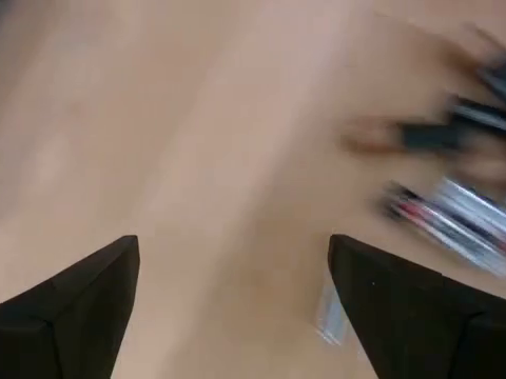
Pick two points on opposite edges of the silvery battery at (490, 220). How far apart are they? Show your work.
Actual span ≈ 1.3 cm
Edges: (483, 233), (499, 207)
Span in the image = √((499 − 483)² + (233 − 207)²) = 31 px
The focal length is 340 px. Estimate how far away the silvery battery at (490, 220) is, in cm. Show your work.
Depth = focal length × actual span / span in the image = 340 × 1.3 / 31 = 14.3 cm
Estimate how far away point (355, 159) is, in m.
0.156
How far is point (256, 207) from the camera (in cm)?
16.0
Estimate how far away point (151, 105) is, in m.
0.171
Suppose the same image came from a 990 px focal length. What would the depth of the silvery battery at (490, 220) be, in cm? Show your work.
Depth = focal length × actual span / span in the image = 990 × 1.3 / 31 = 41.5 cm
